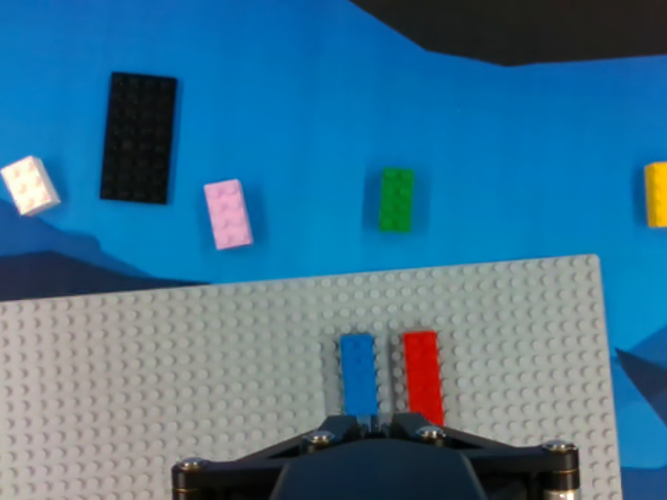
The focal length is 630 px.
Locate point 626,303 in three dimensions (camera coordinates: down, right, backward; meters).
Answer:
(0.027, 0.149, -0.310)

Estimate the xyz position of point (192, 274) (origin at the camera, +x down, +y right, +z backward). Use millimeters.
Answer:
(12, -70, -318)

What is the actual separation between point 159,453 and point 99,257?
10.0cm

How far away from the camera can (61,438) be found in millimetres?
315

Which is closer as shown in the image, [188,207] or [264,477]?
[264,477]

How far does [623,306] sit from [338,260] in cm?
14.7

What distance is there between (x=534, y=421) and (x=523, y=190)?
11.6 cm

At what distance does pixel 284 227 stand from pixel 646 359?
19.6cm

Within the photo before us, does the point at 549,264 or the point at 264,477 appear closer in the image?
the point at 264,477

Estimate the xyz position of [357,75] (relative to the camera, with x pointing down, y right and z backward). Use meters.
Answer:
(-0.088, 0.012, -0.320)

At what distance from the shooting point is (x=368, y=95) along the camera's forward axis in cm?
31.9

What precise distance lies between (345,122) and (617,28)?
0.15 meters

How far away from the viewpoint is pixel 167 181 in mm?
318

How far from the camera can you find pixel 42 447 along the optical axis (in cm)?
31.7

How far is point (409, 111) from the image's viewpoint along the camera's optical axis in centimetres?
31.8

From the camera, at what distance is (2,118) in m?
0.33

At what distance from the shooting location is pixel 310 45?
0.32 m

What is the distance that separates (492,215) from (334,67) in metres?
0.11

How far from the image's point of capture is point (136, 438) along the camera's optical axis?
1.033 feet

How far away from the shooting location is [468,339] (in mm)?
310
